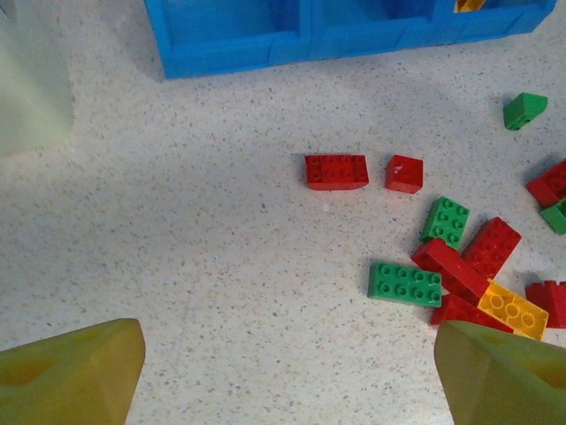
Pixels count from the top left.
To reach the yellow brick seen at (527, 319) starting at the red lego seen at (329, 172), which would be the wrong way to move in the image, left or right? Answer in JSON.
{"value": "left"}
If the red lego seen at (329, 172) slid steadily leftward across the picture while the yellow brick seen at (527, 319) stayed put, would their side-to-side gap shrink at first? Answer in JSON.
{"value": "no"}
